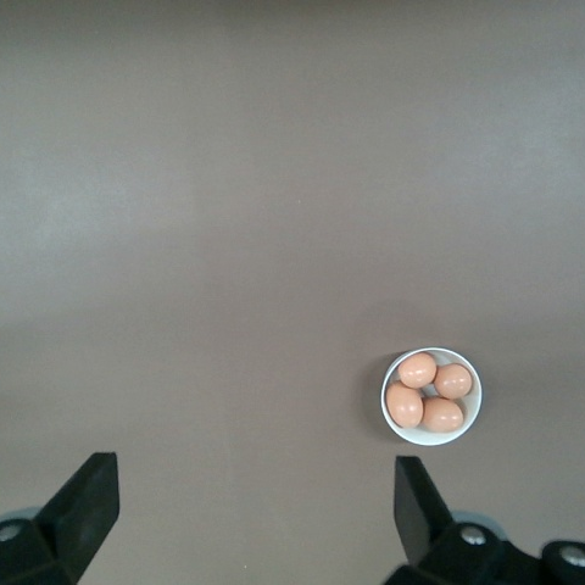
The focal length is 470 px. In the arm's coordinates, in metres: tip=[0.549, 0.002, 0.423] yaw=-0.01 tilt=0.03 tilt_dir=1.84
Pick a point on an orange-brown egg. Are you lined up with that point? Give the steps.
Orange-brown egg: at (404, 401)
Going straight down, the gripper lands at: (283, 314)
Offset right in the picture ≈ 0.141 m
Offset up in the picture ≈ -0.098 m
Picture right, in the arm's axes = (cos(yaw), sin(yaw)) = (cos(-0.01), sin(-0.01)) = (1.000, -0.010)
Picture up, in the arm's axes = (-sin(yaw), cos(yaw)) = (0.010, 1.000)
Move = offset right × picture right + offset up × picture up = 0.141 × (1.000, -0.010) + (-0.098) × (0.010, 1.000) = (0.140, -0.099) m
Target = tip + move = (0.549, 0.002) + (0.140, -0.099) = (0.689, -0.097) m
Distance to move = √(0.140² + (-0.099)²) = 0.171 m
Lined up (within 0.02 m)? 0.171 ≥ 0.02, so no
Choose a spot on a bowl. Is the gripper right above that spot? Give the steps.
Bowl: at (417, 435)
Going straight down, the gripper lands at: (283, 314)
Offset right in the picture ≈ 0.157 m
Offset up in the picture ≈ -0.140 m
Picture right, in the arm's axes = (cos(yaw), sin(yaw)) = (cos(-0.01), sin(-0.01)) = (1.000, -0.010)
Picture up, in the arm's axes = (-sin(yaw), cos(yaw)) = (0.010, 1.000)
Move = offset right × picture right + offset up × picture up = 0.157 × (1.000, -0.010) + (-0.140) × (0.010, 1.000) = (0.156, -0.142) m
Target = tip + move = (0.549, 0.002) + (0.156, -0.142) = (0.705, -0.140) m
Distance to move = √(0.156² + (-0.142)²) = 0.211 m
Lined up (within 0.02 m)? 0.211 ≥ 0.02, so no
